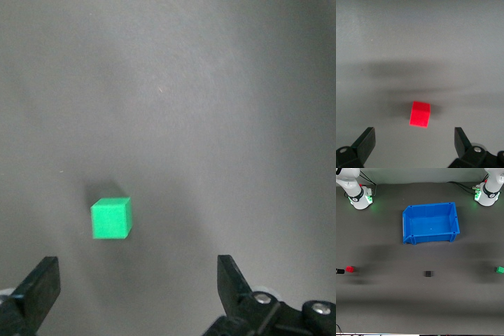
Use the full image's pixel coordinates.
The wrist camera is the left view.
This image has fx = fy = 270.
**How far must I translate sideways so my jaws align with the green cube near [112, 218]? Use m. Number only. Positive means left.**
0.035

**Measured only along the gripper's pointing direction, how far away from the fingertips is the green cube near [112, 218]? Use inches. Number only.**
4.6

